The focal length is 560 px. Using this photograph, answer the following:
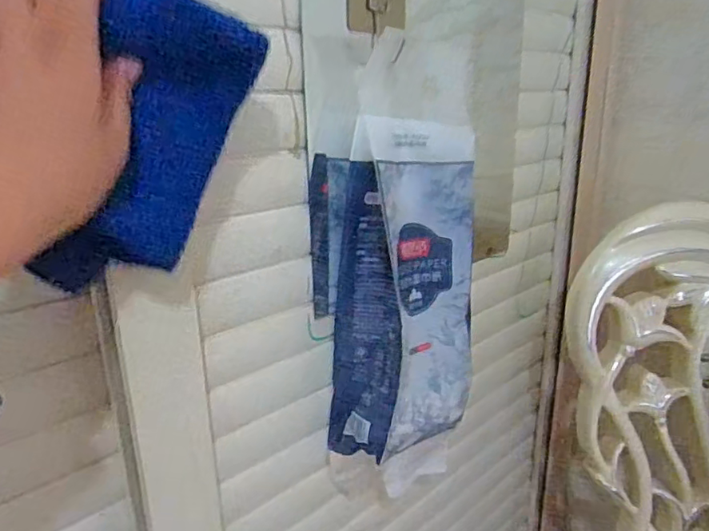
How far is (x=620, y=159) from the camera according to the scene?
2.402ft

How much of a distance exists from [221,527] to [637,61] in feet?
2.325

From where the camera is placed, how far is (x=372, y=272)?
0.479 m

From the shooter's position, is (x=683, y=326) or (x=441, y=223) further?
(x=683, y=326)

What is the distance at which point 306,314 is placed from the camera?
474mm

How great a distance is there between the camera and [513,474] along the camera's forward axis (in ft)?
2.720

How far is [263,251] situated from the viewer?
1.425 ft

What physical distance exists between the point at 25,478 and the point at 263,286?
20.2cm

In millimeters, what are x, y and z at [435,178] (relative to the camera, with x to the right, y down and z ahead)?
(71, -76, 486)

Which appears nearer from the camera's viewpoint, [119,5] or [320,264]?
[119,5]

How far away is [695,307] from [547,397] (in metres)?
0.296

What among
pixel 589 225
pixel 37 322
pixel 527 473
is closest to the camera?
pixel 37 322

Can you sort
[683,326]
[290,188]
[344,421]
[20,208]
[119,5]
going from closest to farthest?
[20,208], [119,5], [290,188], [344,421], [683,326]

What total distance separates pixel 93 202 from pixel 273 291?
18.2cm

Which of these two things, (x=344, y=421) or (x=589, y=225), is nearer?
(x=344, y=421)

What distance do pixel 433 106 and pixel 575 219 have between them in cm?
35.1

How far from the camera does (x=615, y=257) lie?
59.4 centimetres

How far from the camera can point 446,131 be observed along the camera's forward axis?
19.03 inches

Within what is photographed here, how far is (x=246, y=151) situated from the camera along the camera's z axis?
16.09 inches

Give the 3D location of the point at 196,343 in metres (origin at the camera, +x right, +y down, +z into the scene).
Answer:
(-0.108, 0.054, 0.399)

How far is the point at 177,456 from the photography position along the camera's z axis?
1.330 feet

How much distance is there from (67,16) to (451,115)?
1.005 ft

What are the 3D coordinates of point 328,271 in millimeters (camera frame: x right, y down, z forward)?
(-21, 6, 484)
